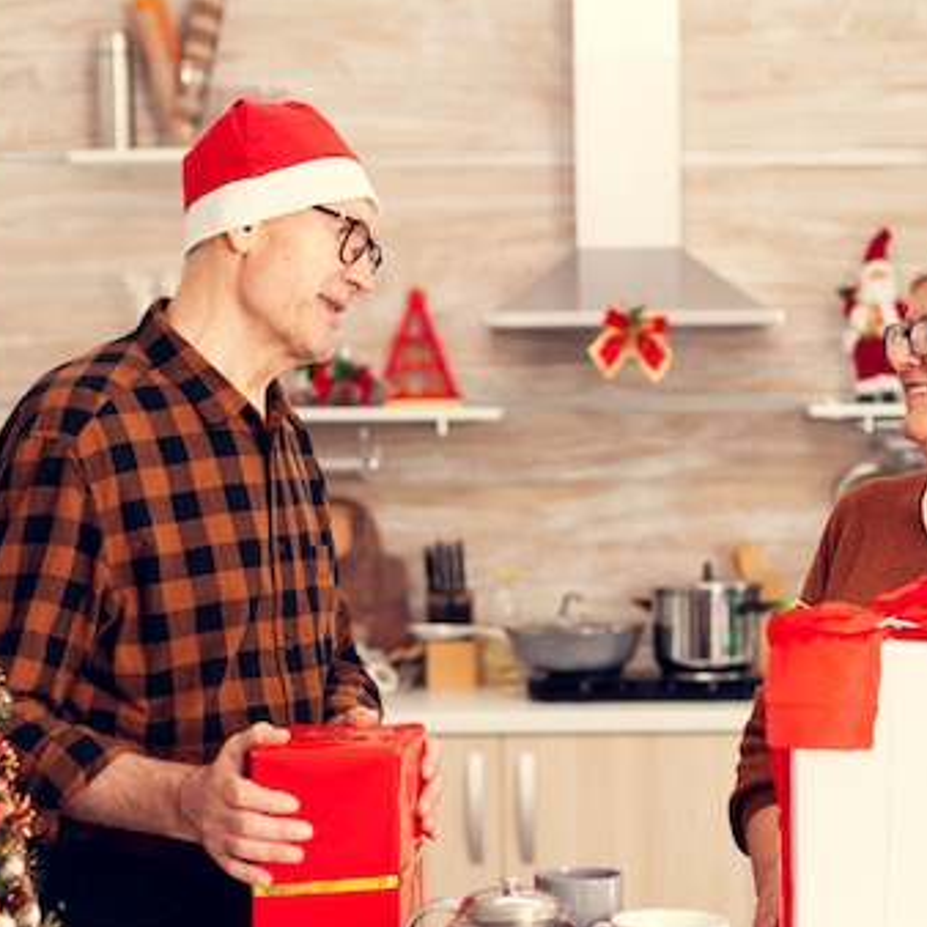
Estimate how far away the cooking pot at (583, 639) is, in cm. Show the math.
Edge pixels: (505, 632), (643, 632)
Actual size: about 27.9 cm
Size in pixels = 643 - 505 = 138 px
Focal length: about 2170 px
Depth = focal length * actual size / size in pixels = 2170 * 27.9 / 138 = 438.7 cm
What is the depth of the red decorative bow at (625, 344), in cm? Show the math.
Edge pixels: (587, 348), (671, 348)
Actual size: about 17.9 cm
Size in pixels = 671 - 587 = 84 px
Depth = focal length * actual size / size in pixels = 2170 * 17.9 / 84 = 462.4 cm
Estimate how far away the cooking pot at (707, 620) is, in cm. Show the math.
Edge pixels: (645, 606), (768, 606)
Actual size: about 25.1 cm
Size in pixels = 768 - 645 = 123 px
Depth = focal length * actual size / size in pixels = 2170 * 25.1 / 123 = 442.8 cm
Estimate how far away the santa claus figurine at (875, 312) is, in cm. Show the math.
Edge pixels: (876, 231), (894, 397)
Actual size: about 36.0 cm
Size in pixels = sqrt((894 - 876)^2 + (397 - 231)^2) = 167 px
Depth = focal length * actual size / size in pixels = 2170 * 36.0 / 167 = 467.8 cm
